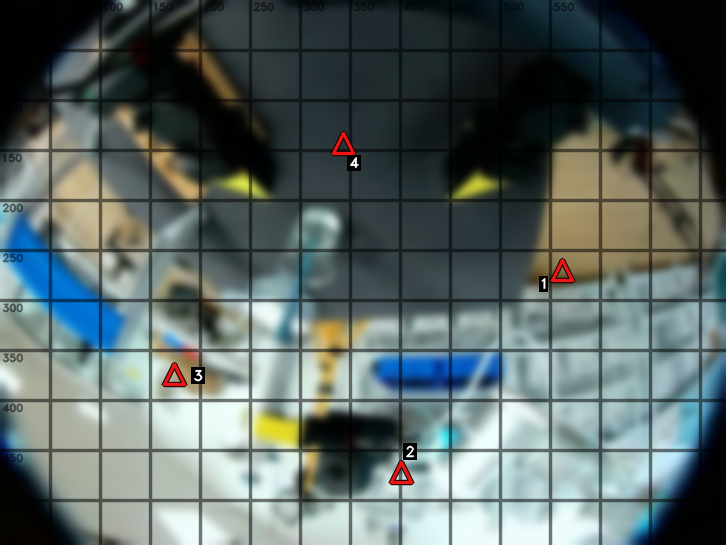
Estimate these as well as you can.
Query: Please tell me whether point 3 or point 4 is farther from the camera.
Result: point 3
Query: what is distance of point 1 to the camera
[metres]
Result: 1.31
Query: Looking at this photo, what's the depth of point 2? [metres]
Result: 1.12
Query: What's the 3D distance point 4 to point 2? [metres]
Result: 1.64
